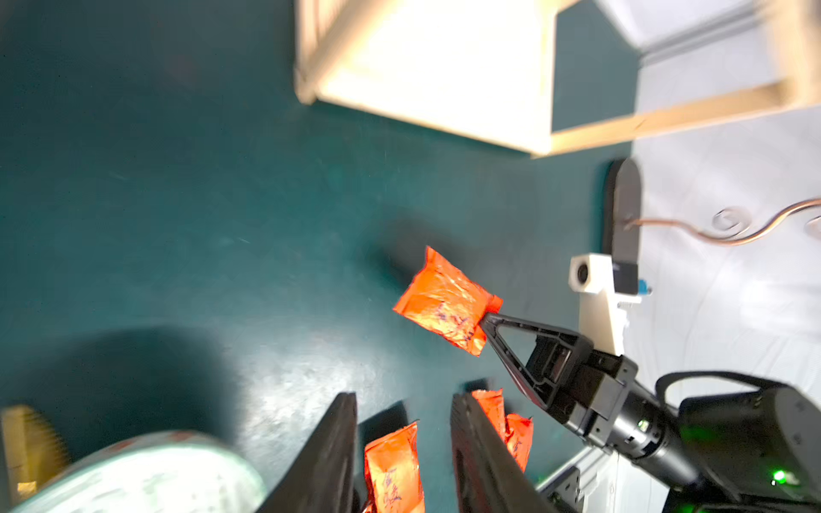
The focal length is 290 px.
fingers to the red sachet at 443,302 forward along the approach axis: 0.122 meters
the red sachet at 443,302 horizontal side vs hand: right
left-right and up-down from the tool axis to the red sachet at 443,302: 0.029 meters to the right; 0.049 meters down
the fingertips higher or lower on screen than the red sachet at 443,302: lower
